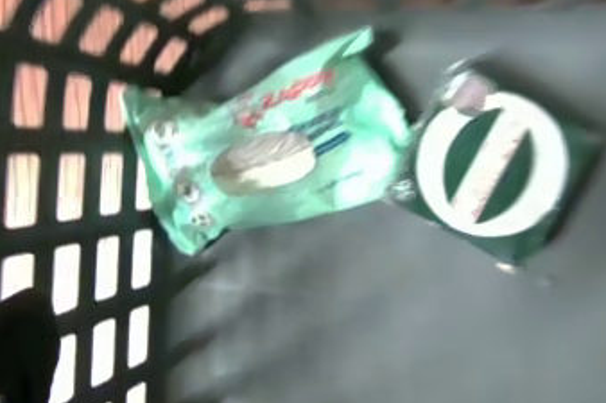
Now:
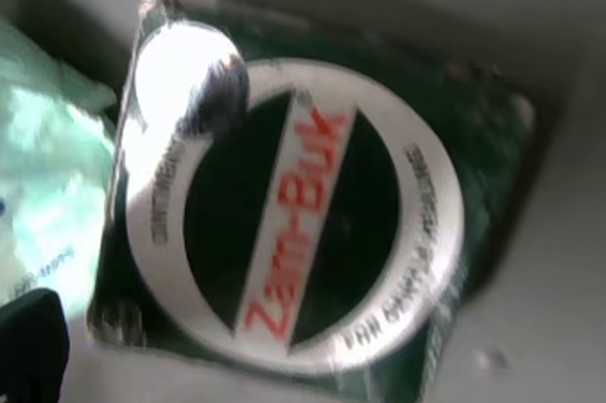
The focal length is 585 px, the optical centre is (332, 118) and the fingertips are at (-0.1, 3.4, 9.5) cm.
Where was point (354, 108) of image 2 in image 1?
[526, 122]
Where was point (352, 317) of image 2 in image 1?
[503, 214]
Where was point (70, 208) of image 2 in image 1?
[369, 150]
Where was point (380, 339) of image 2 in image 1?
[514, 227]
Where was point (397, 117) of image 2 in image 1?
[544, 127]
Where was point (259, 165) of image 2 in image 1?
[480, 135]
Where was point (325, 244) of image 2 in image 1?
[504, 176]
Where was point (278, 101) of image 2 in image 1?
[494, 111]
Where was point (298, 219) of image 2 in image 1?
[494, 161]
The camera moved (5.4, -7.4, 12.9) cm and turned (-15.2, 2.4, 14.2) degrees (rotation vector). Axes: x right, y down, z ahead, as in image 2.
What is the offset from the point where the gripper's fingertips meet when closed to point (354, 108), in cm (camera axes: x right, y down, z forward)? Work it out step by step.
Same point in image 1: (526, 122)
Lens distortion: small
Without the rotation = (526, 122) rotated by (15.2, -2.4, -14.2) degrees = (483, -81)
Parallax in y = -81 - 108 = -189 px
Pixels from centre = -81 - 118 = -199 px
Depth = (focal length · move down - pixels from centre · move ahead) / parallax = (585 · (-7.4) - (-199) · 12.9) / (-189) = (-4329 - (-2567.1)) / (-189) = -1761.9 / (-189) = 9.3 cm
Right of the camera = (x - centre x) · depth / focal length = (354 - 332) · 9.3 / 585 = 0.3 cm
Down from the camera = (y - centre y) · depth / focal length = (108 - 118) · 9.3 / 585 = -0.2 cm
Offset = (right, down, depth) - fingertips = (0.3, -0.2, 9.3) - (-0.1, 3.4, 9.5) = (0.4, -3.6, -0.2) cm
Would closing now pinch that exact spot? no
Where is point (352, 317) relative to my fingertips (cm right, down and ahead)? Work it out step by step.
Same point in image 1: (503, 214)
Lens distortion: small
Without the rotation = (503, 214) rotated by (15.2, -2.4, -14.2) degrees = (476, 18)
Parallax in y = 18 - 317 = -299 px
Pixels from centre = 18 - 118 = -100 px
Depth = (focal length · move down - pixels from centre · move ahead) / parallax = (585 · (-7.4) - (-100) · 12.9) / (-299) = (-4329 - (-1290)) / (-299) = -3039 / (-299) = 10.2 cm
Right of the camera = (x - centre x) · depth / focal length = (352 - 332) · 10.2 / 585 = 0.3 cm
Down from the camera = (y - centre y) · depth / focal length = (317 - 118) · 10.2 / 585 = 3.5 cm
Offset = (right, down, depth) - fingertips = (0.3, 3.5, 10.2) - (-0.1, 3.4, 9.5) = (0.4, 0.1, 0.7) cm
Would closing now pinch that exact spot? maybe
